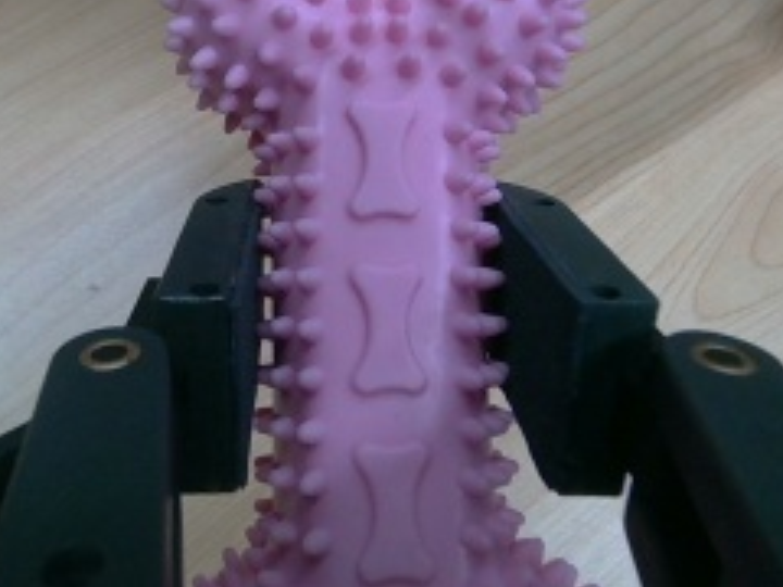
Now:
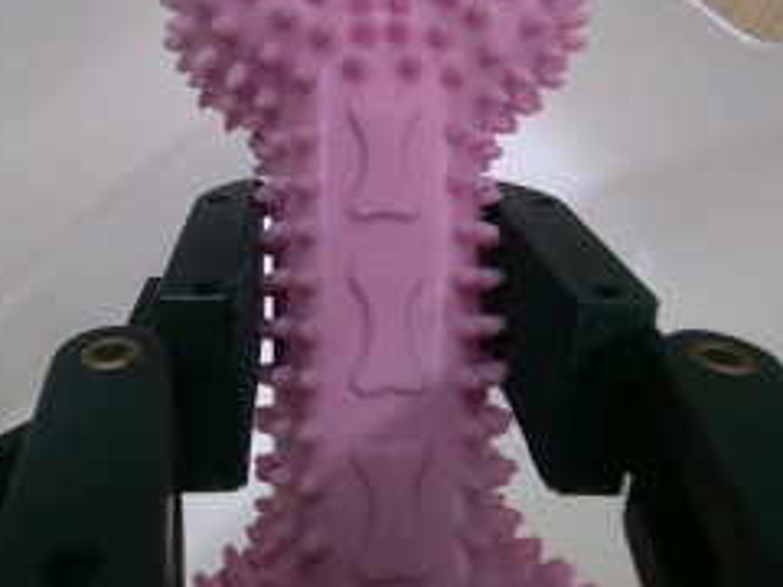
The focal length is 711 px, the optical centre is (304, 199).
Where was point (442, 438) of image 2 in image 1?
moved
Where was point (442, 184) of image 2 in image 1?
moved
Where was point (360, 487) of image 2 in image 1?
moved
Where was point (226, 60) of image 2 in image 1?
moved
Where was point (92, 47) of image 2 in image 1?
out of view
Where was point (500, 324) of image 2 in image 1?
on the gripper
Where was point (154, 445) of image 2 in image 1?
on the gripper
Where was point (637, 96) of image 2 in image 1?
out of view
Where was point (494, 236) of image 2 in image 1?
on the gripper
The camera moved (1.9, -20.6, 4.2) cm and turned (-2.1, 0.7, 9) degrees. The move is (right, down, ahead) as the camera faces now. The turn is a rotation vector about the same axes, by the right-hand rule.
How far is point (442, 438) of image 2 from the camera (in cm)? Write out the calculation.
In image 1: it moved, so can't triangulate
Depth by eye ~ 7.9 cm
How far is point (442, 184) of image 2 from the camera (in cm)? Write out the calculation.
In image 1: it moved, so can't triangulate
Depth by eye ~ 8.9 cm
